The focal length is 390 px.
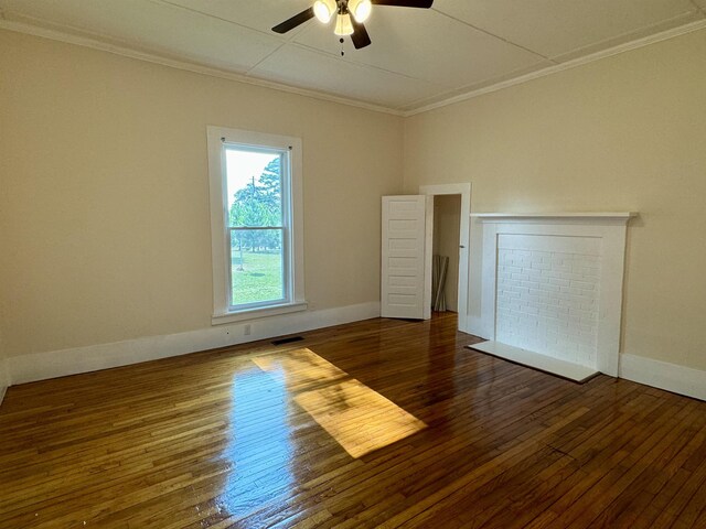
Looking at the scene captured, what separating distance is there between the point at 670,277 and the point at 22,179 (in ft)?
17.9

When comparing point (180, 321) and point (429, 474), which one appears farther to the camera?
point (180, 321)

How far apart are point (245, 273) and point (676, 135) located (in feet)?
14.1

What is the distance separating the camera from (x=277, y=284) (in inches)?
190

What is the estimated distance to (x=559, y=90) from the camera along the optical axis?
12.8ft

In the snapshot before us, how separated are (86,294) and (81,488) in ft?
6.69

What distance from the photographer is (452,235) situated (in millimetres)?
6105

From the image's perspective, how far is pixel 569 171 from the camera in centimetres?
385

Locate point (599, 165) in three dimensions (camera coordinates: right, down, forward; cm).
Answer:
(231, -92, 363)

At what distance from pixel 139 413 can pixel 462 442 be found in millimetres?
2303

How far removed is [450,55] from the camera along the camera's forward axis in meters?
3.66

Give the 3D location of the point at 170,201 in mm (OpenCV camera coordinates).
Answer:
(-1853, -644, 3939)

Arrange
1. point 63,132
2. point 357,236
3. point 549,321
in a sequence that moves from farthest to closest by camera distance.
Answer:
point 357,236
point 549,321
point 63,132

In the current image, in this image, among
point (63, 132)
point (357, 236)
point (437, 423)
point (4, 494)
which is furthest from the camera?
point (357, 236)

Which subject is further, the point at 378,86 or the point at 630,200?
the point at 378,86

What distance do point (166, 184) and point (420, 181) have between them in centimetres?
330

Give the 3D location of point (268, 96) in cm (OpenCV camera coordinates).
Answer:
(-97, -194, 448)

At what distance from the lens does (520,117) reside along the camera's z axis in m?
4.26

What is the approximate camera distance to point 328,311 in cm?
520

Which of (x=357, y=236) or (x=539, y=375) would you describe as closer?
(x=539, y=375)

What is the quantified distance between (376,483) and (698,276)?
2.99 m

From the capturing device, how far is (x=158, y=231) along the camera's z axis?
3.90 m

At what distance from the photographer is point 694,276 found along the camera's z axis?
3096 mm
